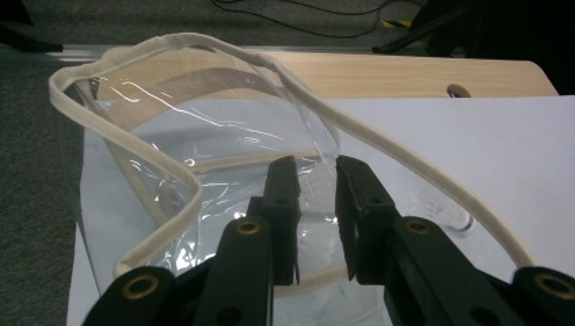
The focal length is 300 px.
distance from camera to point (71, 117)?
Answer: 0.177 m
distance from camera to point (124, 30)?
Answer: 1.151 m
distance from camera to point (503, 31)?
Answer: 1.224 m
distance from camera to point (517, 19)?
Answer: 1.168 m
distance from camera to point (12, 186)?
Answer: 0.884 m
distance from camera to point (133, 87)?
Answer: 0.248 m
